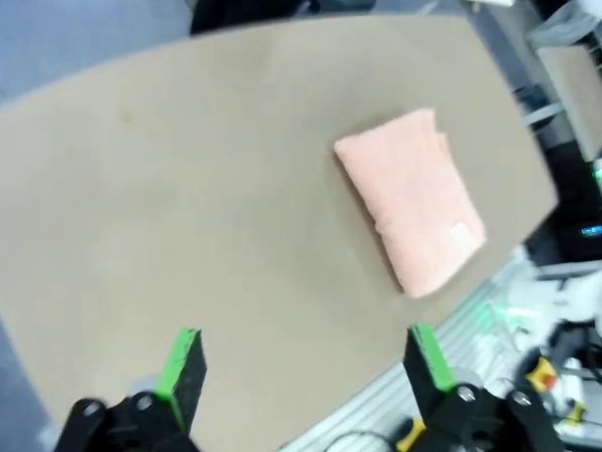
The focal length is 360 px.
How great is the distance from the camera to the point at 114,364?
1.246 ft

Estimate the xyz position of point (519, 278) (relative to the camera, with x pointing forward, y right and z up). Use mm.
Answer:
(908, 625, -149)

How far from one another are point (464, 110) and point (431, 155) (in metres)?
0.256

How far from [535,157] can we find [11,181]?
1137 millimetres

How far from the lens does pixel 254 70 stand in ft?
1.754

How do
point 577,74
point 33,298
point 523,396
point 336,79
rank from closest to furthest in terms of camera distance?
point 523,396 → point 33,298 → point 336,79 → point 577,74

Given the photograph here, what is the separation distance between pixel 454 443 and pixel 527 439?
22 mm

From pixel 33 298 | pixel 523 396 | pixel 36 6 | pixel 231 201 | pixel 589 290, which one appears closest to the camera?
pixel 523 396

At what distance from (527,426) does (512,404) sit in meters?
0.010

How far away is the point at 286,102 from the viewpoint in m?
0.547

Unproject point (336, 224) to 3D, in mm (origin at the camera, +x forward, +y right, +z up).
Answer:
(542, 53, 2)

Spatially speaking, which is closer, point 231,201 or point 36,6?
point 231,201

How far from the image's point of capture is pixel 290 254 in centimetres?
50.3

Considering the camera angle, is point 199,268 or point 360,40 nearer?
point 199,268

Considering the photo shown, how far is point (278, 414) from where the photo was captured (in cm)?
45.1

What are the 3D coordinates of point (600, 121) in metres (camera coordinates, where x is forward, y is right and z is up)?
(1.513, 1.706, 0.612)

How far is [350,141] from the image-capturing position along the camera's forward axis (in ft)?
1.746

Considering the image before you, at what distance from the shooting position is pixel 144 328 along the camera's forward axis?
15.94 inches

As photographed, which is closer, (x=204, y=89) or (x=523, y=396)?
(x=523, y=396)

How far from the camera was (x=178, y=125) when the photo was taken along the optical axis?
469 millimetres

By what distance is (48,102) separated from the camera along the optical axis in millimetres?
397

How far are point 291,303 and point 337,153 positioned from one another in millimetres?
234

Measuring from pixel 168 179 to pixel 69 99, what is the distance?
0.188 m
